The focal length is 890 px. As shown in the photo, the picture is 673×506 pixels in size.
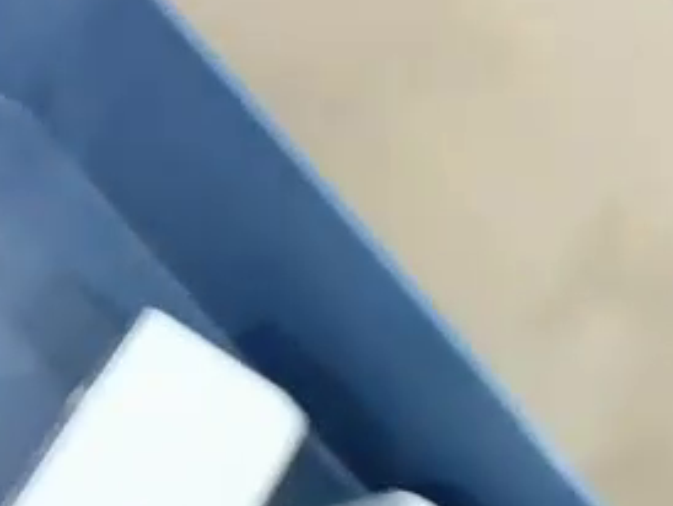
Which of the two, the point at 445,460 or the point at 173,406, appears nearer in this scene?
the point at 173,406

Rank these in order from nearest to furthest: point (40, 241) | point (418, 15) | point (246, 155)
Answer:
point (246, 155), point (40, 241), point (418, 15)

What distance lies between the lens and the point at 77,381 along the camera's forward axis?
265mm

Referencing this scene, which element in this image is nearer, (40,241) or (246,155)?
(246,155)

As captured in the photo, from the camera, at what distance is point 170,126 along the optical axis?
248mm

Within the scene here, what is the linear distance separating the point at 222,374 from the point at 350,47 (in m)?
0.203

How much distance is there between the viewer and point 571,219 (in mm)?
408

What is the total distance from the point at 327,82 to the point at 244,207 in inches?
5.15

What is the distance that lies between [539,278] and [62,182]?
209 millimetres

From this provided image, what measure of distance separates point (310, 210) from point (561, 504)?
0.109 metres

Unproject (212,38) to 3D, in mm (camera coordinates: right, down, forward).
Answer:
(-49, -85, 344)

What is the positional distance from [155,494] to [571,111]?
1.030 feet

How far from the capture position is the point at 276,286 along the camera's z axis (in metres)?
0.260

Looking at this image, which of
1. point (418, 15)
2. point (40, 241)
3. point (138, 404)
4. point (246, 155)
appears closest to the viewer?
point (138, 404)

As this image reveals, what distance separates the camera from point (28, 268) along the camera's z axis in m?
0.269

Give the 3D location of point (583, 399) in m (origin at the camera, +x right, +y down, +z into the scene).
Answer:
(0.108, 0.063, 0.375)

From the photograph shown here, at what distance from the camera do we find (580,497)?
0.236 metres

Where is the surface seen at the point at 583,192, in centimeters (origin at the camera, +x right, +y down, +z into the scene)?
(11.8, -3.0, 41.8)

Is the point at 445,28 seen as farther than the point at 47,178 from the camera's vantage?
Yes

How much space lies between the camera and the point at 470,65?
16.12 inches

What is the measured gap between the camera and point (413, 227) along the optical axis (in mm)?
359

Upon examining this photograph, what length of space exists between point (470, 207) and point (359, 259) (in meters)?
0.155

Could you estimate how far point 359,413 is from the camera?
0.272 meters
